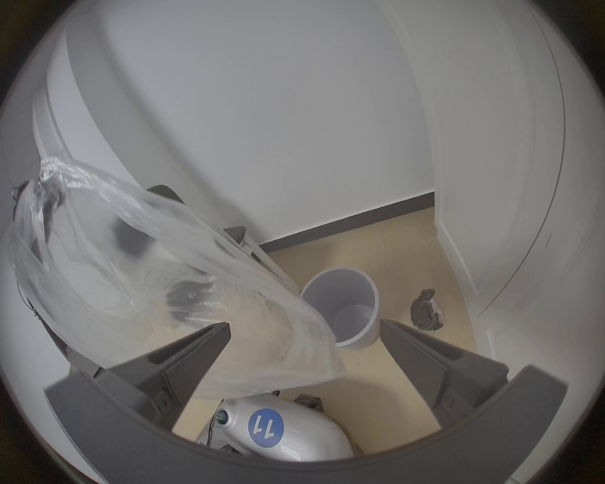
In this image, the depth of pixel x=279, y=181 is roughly 754 millimetres.
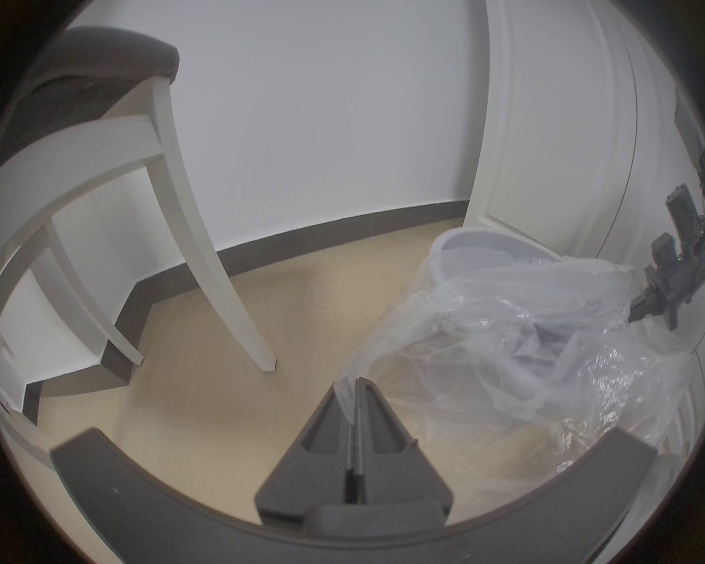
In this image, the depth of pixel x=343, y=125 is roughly 423 millimetres.
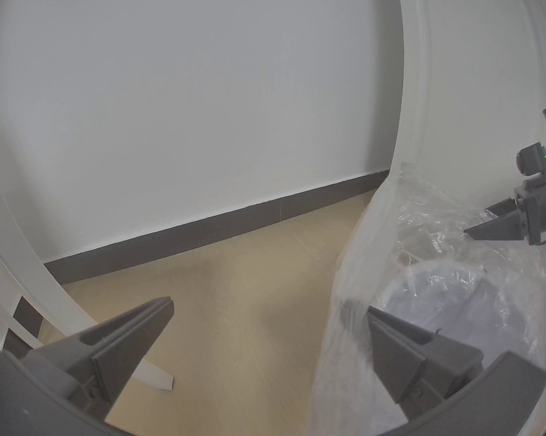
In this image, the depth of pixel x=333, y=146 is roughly 604 millimetres.
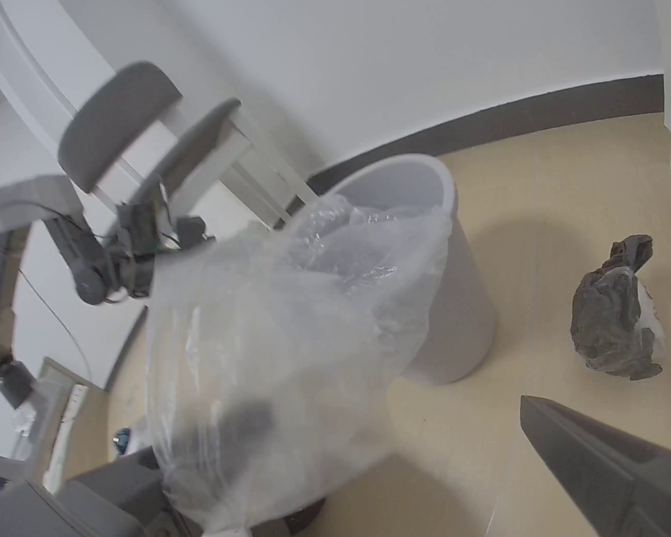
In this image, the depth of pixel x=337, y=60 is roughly 598 millimetres.
